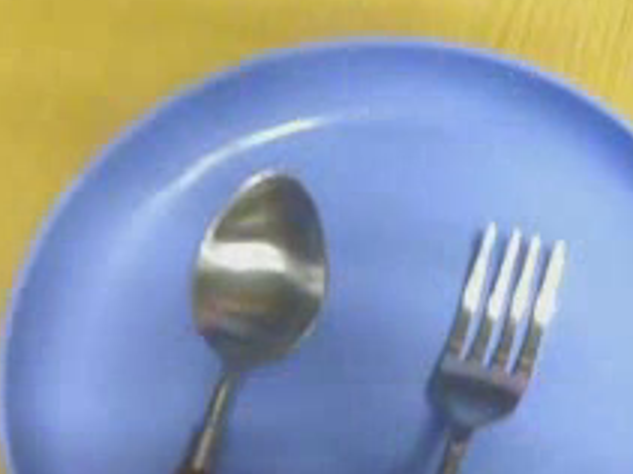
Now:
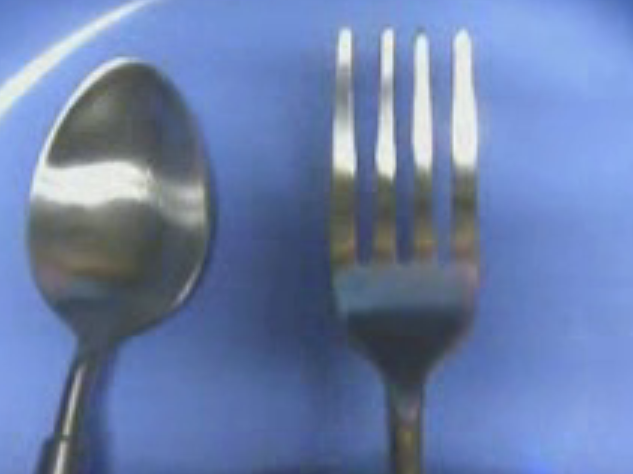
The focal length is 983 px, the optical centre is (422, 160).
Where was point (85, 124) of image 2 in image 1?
[241, 215]
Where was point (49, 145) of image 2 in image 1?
[213, 227]
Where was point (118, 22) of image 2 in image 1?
[256, 147]
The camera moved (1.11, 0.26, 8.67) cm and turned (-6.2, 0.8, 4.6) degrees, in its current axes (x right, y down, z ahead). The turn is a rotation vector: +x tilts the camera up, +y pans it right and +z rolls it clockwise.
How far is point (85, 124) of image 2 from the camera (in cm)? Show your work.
Match in image 1: (241, 215)
Lens distortion: too large to triangulate
Depth by eye ≈ 19.6 cm
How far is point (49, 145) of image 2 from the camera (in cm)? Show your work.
Match in image 1: (213, 227)
Lens distortion: too large to triangulate
Depth by eye ≈ 19.5 cm
